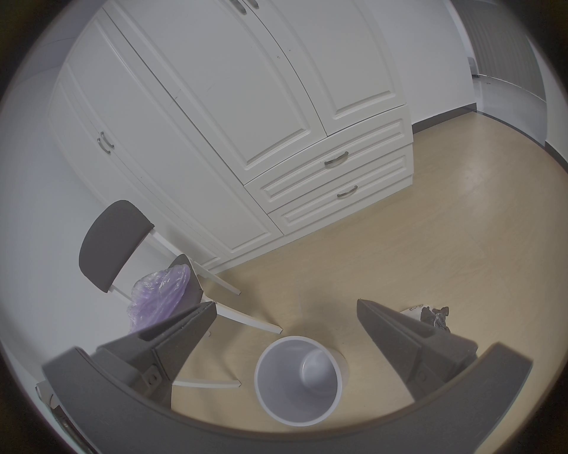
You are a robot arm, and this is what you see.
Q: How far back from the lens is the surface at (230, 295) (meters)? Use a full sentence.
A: The surface at (230, 295) is at a depth of 0.886 meters.
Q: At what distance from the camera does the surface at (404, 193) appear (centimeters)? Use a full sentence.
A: The camera sees the surface at (404, 193) at a depth of 69.7 centimeters.
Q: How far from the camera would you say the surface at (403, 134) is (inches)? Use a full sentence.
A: The distance from the camera to the surface at (403, 134) is 20.0 inches.
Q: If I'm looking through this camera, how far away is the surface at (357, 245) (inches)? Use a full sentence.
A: The distance from the camera to the surface at (357, 245) is 26.6 inches.
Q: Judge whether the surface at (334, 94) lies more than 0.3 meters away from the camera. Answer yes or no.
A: yes
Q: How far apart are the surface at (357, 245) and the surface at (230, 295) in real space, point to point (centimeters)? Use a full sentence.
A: From the surface at (357, 245) to the surface at (230, 295) it is 79.3 centimeters.
